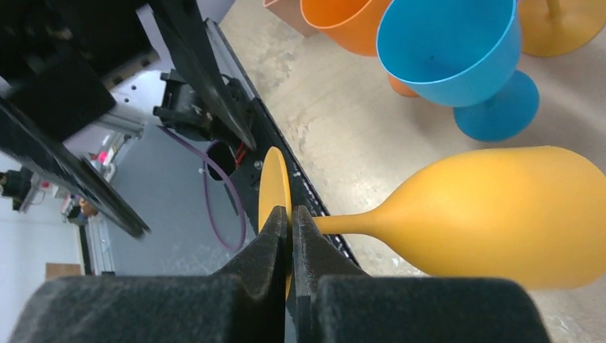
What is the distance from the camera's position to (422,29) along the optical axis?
271 mm

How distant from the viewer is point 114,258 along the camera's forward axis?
0.767 m

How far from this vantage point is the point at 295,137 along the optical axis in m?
0.511

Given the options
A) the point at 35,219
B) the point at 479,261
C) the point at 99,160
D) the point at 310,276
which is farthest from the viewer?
the point at 35,219

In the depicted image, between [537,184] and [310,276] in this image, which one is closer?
[310,276]

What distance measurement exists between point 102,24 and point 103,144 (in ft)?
2.743

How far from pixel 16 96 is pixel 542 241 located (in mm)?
257

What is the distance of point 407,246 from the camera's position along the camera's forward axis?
176mm

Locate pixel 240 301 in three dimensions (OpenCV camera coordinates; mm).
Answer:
(-7, 14, 38)

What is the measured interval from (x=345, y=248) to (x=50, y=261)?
2.959 metres

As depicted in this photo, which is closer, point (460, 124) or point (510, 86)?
point (510, 86)

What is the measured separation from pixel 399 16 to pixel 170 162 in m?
0.557

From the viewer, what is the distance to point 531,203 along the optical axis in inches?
6.50

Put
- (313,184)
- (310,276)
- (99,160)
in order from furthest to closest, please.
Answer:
1. (99,160)
2. (313,184)
3. (310,276)

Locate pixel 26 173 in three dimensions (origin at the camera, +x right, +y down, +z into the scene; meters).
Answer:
(-1.118, 0.010, 1.393)

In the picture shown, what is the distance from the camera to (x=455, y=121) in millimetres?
369

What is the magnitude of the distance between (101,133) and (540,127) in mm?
904

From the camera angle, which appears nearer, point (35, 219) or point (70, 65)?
point (70, 65)

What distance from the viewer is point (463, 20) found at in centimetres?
26.5

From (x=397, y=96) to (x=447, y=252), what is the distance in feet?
0.932

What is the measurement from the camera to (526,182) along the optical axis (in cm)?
16.9

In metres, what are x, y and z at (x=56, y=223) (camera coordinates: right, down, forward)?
(-1.983, 0.414, 2.772)

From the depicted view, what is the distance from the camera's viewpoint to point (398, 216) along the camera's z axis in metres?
0.176
